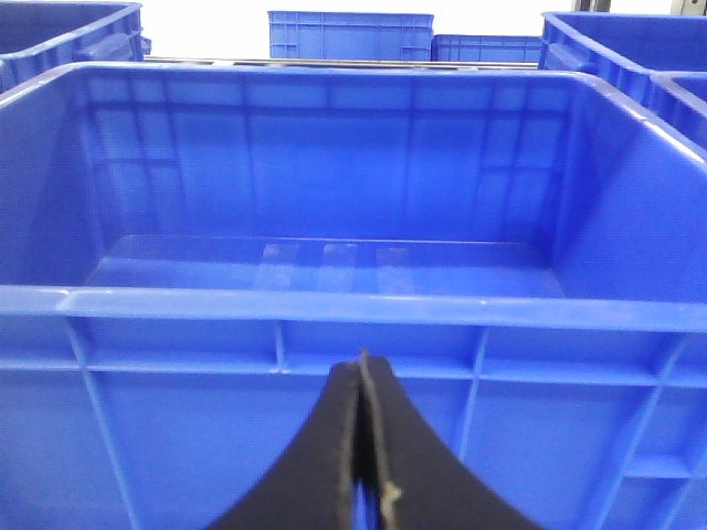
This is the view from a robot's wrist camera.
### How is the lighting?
The lighting is bright, with a washed-out white background at the top.

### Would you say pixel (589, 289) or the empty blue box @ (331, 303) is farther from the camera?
pixel (589, 289)

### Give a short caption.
Gripper facing an empty blue bin

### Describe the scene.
A blue plastic bin with ribbed sides fills most of the view, and no objects can be seen inside it. More blue bins stand behind it and to the sides against a bright white background. Dark gripper fingers reach in from the bottom edge.

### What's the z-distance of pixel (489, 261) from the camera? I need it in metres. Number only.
0.495

